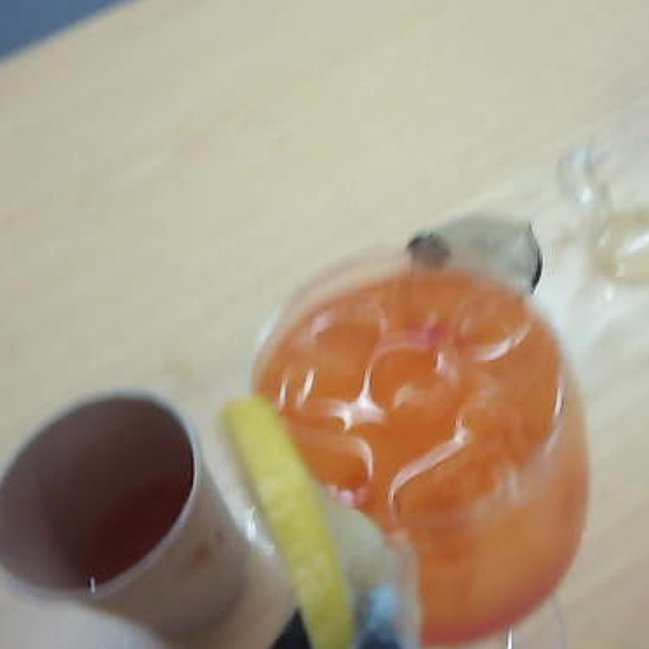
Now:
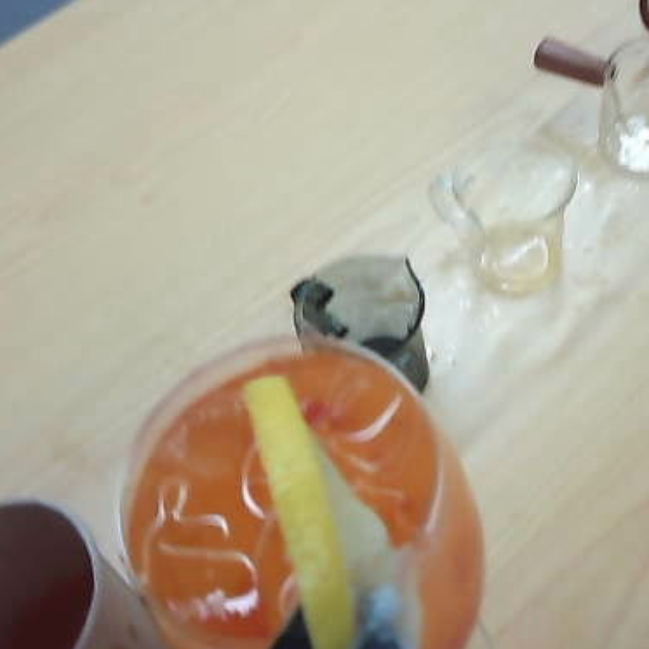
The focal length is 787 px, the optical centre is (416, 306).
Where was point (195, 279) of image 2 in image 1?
[315, 223]
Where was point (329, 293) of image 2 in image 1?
[446, 251]
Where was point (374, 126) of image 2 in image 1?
[509, 97]
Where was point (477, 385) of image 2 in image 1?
[580, 364]
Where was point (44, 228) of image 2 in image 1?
[181, 158]
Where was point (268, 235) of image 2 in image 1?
[390, 191]
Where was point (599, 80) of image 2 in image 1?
out of view
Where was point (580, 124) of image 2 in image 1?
out of view
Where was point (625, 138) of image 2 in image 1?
out of view
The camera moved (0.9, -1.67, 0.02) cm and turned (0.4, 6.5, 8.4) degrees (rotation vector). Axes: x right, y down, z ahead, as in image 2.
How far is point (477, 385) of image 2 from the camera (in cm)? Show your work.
Match in image 1: (580, 364)
Lens distortion: small
With the camera's turn undone = (580, 364) rotated by (-0.4, -6.5, -8.4) degrees = (496, 351)
Parallax in y = 351 − 385 = -34 px
Pixels from centre = 351 − 306 = 45 px
Depth = (focal length × move down − pixels from centre × move ahead) ÷ parallax = (787 × (-1.67) − 45 × 0.02) ÷ (-34) = (-1314.29 − 0.9) ÷ (-34) = -1315.19 ÷ (-34) = 38.7 cm
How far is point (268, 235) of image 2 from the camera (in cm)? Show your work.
Match in image 1: (390, 191)
Lens distortion: small
With the camera's turn undone = (390, 191) rotated by (-0.4, -6.5, -8.4) degrees = (284, 207)
Parallax in y = 207 − 235 = -28 px
Pixels from centre = 207 − 306 = -99 px
Depth = (focal length × move down − pixels from centre × move ahead) ÷ parallax = (787 × (-1.67) − (-99) × 0.02) ÷ (-28) = (-1314.29 − (-1.98)) ÷ (-28) = -1312.31 ÷ (-28) = 46.9 cm
